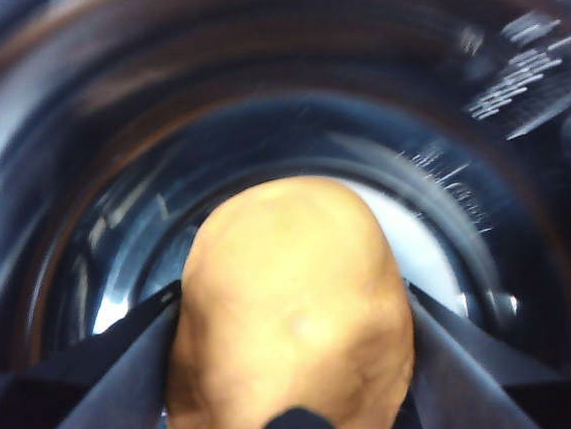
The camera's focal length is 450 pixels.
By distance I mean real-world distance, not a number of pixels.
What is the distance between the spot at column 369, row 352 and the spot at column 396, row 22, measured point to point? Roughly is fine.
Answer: Measured in 3D, the distance from the spot at column 369, row 352 to the spot at column 396, row 22 is 0.09 metres.
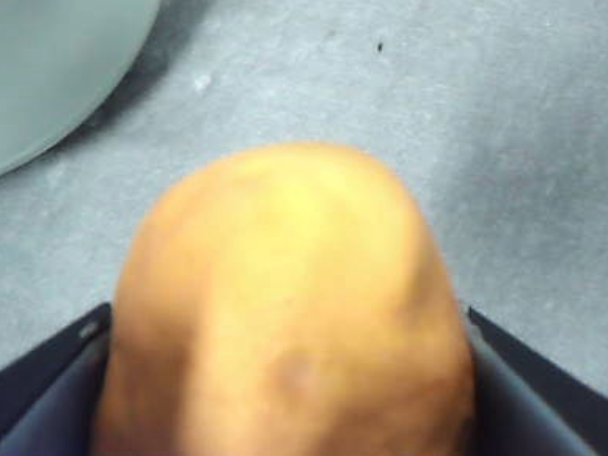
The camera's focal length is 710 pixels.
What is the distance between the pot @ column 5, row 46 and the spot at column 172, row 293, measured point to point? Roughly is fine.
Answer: Measured in 3D, the distance from the pot @ column 5, row 46 to the spot at column 172, row 293 is 0.19 metres.
